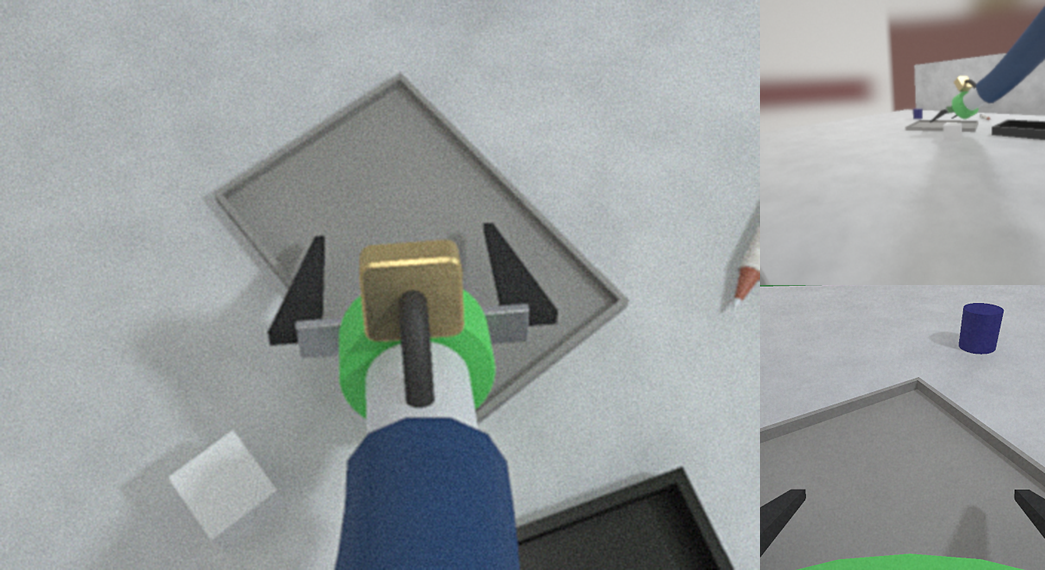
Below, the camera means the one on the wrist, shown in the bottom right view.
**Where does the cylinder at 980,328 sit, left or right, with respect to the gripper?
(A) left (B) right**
B

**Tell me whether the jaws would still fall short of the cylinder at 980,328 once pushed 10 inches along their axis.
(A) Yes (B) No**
B

